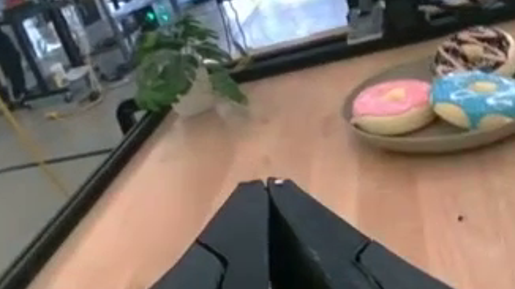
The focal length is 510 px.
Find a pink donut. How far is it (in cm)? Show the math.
Location: (392, 111)
Edge pixels: (353, 112), (428, 103)
Apparent size = sqrt((428 - 353)**2 + (112 - 103)**2) = 76 px
Real size ~ 6.9 cm
Distance = focal length * real size / apparent size = 510 * 6.9 / 76 = 46.3 cm
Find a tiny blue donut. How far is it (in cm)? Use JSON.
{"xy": [481, 100], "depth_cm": 43.4}
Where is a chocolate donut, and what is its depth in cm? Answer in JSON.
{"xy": [481, 49], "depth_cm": 52.2}
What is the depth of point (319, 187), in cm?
45.9
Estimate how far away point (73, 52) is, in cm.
432.6
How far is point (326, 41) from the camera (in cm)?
80.8
